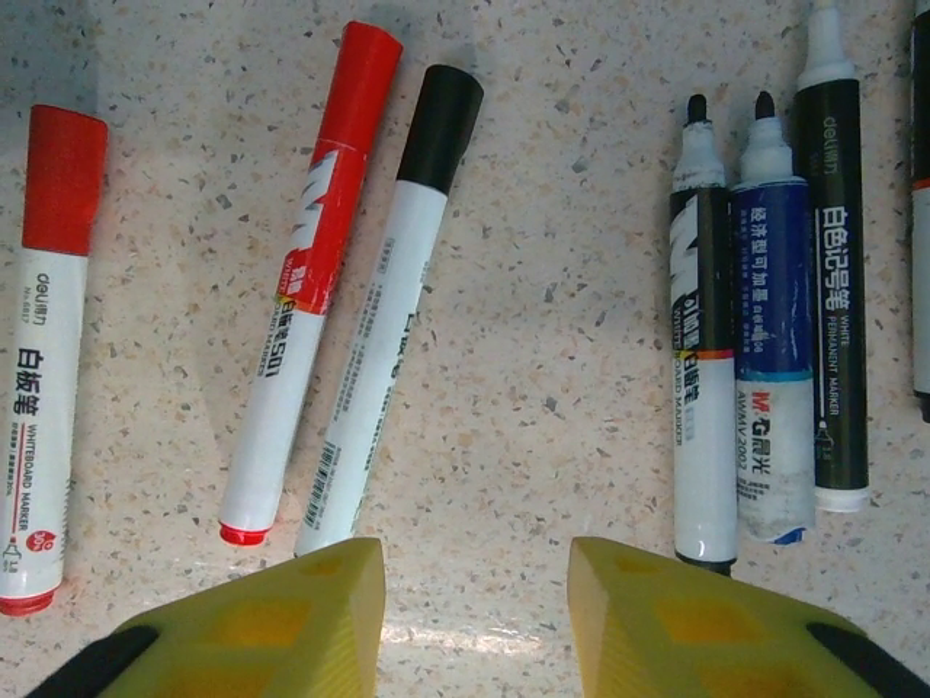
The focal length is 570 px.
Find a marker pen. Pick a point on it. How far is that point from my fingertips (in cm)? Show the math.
Where the fingertips would meet: at (475, 566), depth ≈ 9.3 cm
Marker pen: at (451, 95), depth ≈ 14.6 cm
Ahead = object depth - fingertip depth = 14.6 - 9.3 = 5.3 cm
Right of the fingertips ≈ -0.6 cm
Down from the fingertips ≈ -10.2 cm
Distance = √(ahead² + right² + down²) = √(5.3² + (-0.6)² + (-10.2)²) = 11.5 cm
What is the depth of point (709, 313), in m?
0.148
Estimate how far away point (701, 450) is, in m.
0.150
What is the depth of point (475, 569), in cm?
17.1
